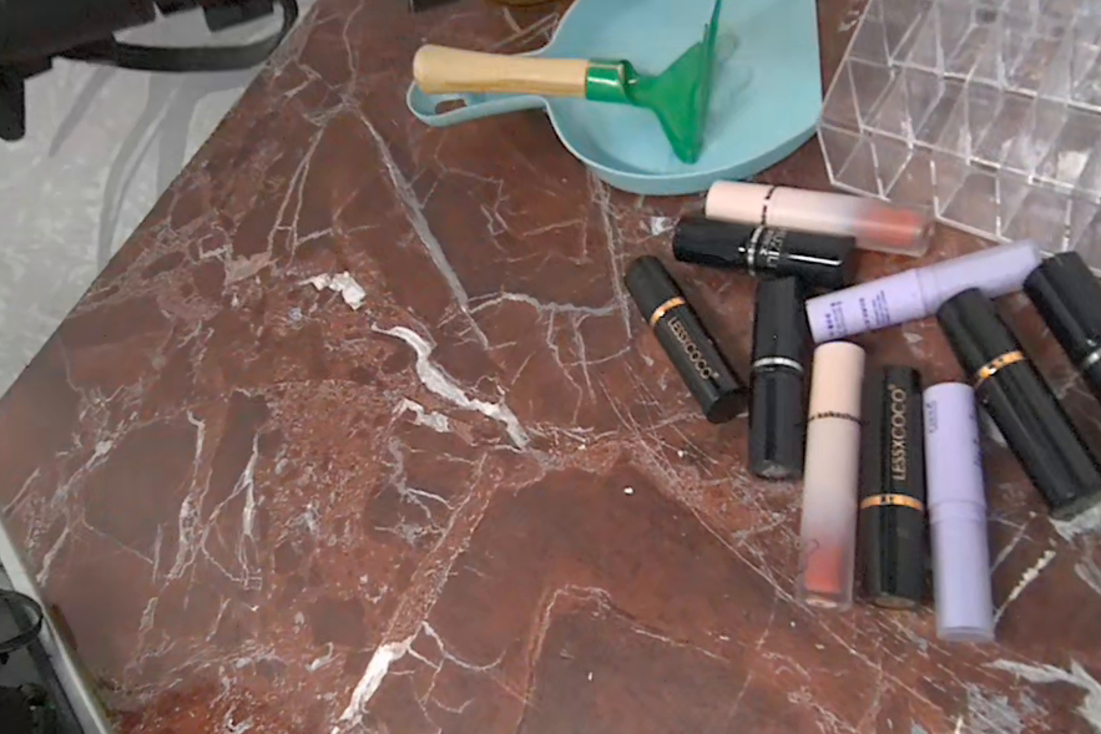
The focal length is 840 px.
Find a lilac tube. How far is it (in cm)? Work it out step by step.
Location: (951, 429)
Edge pixels: (949, 383), (966, 641)
Size in the image = √((966 − 949)² + (641 − 383)²) = 259 px
Physical size ≈ 8.2 cm
Depth = focal length × physical size / size in the image = 840 × 8.2 / 259 = 26.6 cm
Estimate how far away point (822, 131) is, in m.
0.366
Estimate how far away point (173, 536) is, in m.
0.457
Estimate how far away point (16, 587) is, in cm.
49.7
